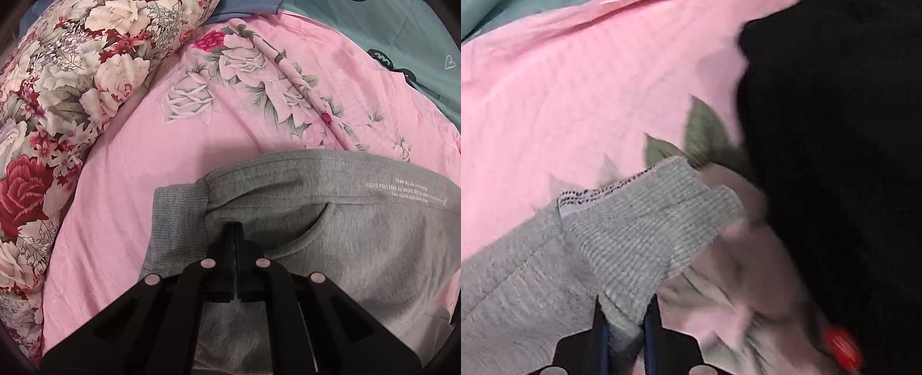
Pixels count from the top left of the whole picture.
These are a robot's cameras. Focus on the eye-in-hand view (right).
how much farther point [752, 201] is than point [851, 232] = 6.5 cm
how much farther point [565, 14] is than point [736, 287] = 8.4 cm
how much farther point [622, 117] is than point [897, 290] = 11.3 cm
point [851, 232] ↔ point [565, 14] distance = 25.0 cm
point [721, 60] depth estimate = 21.9 cm
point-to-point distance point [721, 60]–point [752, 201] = 9.6 cm
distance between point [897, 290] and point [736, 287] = 7.9 cm
